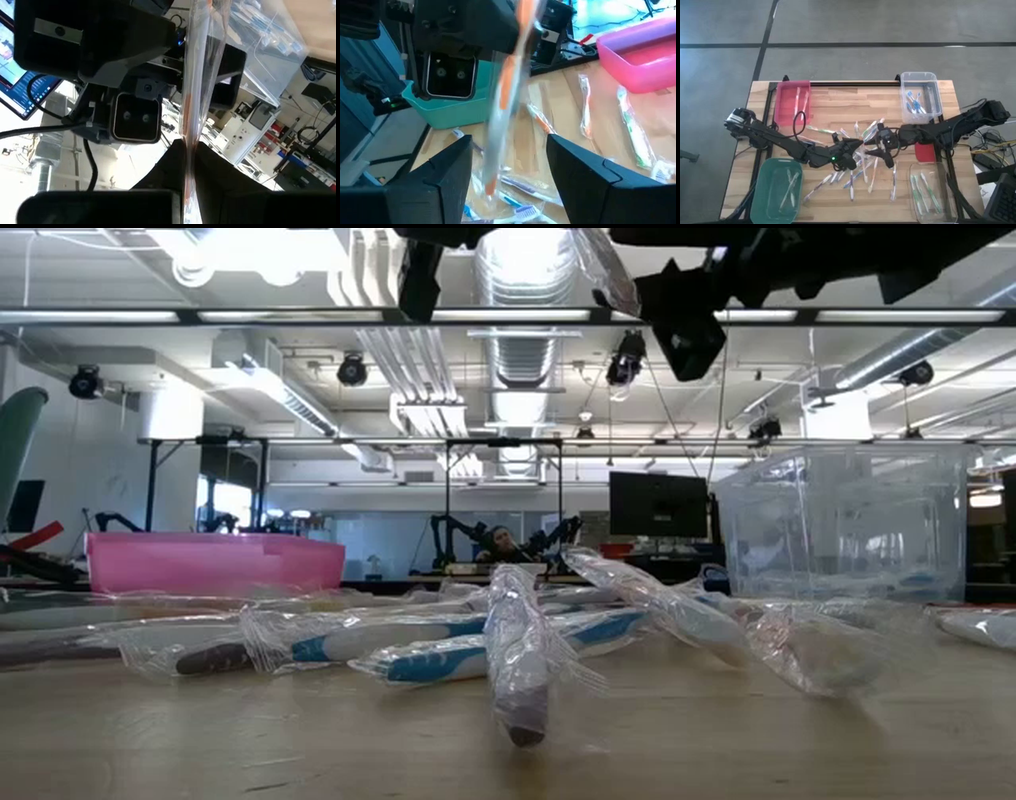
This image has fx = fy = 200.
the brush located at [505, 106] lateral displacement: left 0.6 cm
